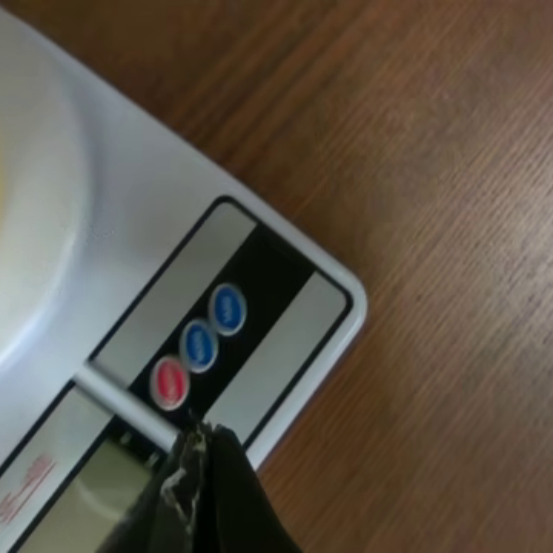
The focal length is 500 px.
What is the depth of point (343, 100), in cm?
18.7
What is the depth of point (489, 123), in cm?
18.5
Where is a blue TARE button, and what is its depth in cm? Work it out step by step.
Location: (228, 306)
Edges: (228, 284), (228, 335)
Apparent size = 335 - 284 = 51 px
Actual size ≈ 1.6 cm
Depth = focal length × actual size / apparent size = 500 × 1.6 / 51 = 15.7 cm
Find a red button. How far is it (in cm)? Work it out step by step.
Location: (171, 377)
Edges: (168, 357), (168, 409)
Apparent size = 409 - 357 = 52 px
Actual size ≈ 1.6 cm
Depth = focal length × actual size / apparent size = 500 × 1.6 / 52 = 15.4 cm
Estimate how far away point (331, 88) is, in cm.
18.7
